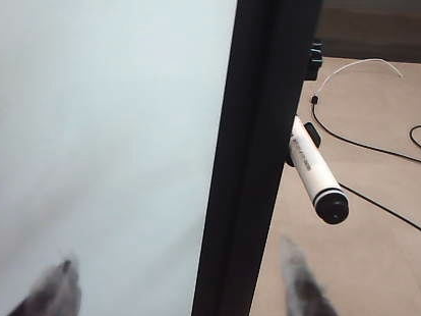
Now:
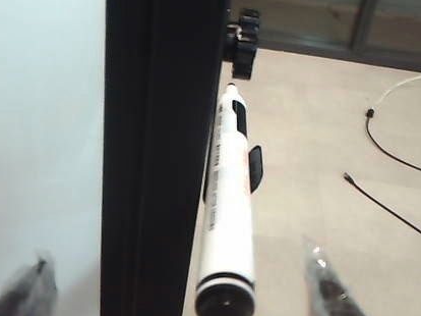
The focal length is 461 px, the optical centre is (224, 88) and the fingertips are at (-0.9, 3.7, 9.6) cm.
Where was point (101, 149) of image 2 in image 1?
[218, 132]
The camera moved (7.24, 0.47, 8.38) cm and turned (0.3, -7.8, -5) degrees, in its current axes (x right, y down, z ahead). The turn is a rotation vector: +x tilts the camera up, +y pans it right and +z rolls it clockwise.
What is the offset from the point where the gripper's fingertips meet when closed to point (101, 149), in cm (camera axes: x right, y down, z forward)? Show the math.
Match in image 1: (218, 132)
Lens distortion: small
Without the rotation = (218, 132) rotated by (-0.3, 7.8, 5) degrees = (277, 137)
Shift in x = 277 - 101 = 176 px
Pixels from centre = 277 - 224 = 53 px
Depth = (focal length * move right - pixels from centre * move ahead) / shift = (461 * 7.24 - 53 * 8.38) / 176 = (3337.64 - 444.14) / 176 = 2893.5 / 176 = 16.4 cm
Right of the camera = (x - centre x) * depth / focal length = (101 - 224) * 16.4 / 461 = -4.4 cm
Down from the camera = (y - centre y) * depth / focal length = (149 - 88) * 16.4 / 461 = 2.2 cm
Offset = (right, down, depth) - fingertips = (-4.4, 2.2, 16.4) - (-0.9, 3.7, 9.6) = (-3.5, -1.5, 6.8) cm
Between the fingers? no
